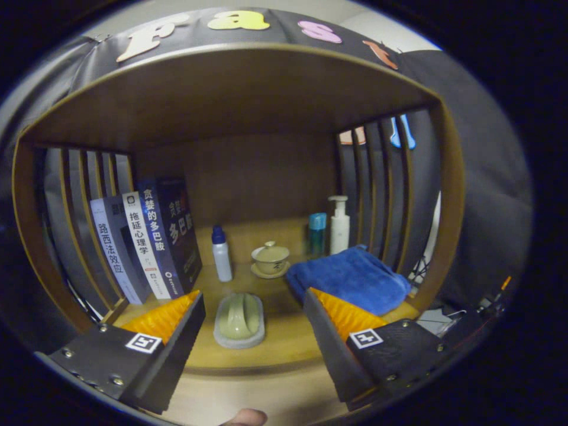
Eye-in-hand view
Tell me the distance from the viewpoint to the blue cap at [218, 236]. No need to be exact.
About 37 cm
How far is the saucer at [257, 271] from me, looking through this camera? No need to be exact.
About 41 cm
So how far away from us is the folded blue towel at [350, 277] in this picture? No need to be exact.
About 30 cm
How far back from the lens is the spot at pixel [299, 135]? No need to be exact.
About 47 cm
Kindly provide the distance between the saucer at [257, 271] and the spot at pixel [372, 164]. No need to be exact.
About 36 cm
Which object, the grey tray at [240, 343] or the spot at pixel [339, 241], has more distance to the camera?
The spot at pixel [339, 241]
